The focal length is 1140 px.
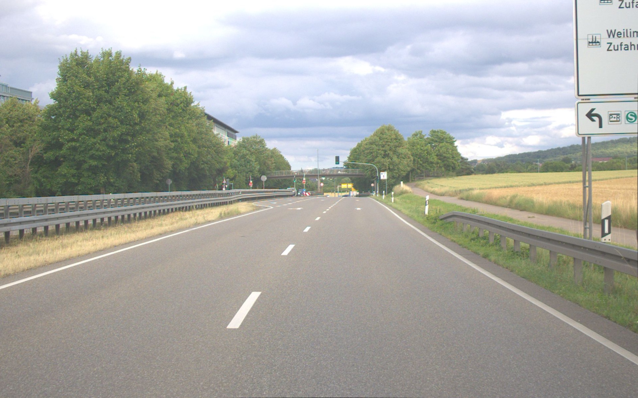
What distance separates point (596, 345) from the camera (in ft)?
34.6

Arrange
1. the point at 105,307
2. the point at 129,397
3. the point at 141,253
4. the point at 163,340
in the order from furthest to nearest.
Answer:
1. the point at 141,253
2. the point at 105,307
3. the point at 163,340
4. the point at 129,397

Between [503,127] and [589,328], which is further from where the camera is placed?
[503,127]

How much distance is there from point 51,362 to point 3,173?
209 ft

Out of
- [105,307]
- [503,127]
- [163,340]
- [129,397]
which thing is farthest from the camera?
[503,127]

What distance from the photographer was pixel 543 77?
1957 centimetres

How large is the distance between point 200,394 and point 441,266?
12.5 metres

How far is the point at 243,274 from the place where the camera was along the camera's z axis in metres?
18.3

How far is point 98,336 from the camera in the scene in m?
11.1

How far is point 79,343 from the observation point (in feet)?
34.7

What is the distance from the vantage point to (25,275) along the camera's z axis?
58.2 ft

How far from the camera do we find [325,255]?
23.0m

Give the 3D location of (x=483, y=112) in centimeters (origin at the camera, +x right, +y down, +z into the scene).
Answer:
(289, -142, 1976)

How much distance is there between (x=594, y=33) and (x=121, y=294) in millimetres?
9348

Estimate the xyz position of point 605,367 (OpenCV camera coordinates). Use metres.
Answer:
(2.35, 1.40, 9.26)

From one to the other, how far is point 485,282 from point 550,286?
1.03m

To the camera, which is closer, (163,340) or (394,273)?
(163,340)

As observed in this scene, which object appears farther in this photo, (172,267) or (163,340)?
(172,267)

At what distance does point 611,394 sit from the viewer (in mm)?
8178

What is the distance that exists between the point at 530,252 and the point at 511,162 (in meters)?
3.84

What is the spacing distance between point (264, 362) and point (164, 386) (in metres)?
1.28

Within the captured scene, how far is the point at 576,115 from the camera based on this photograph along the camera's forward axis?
19.4m

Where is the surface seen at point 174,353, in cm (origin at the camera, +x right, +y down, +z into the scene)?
(-126, 139, 1001)
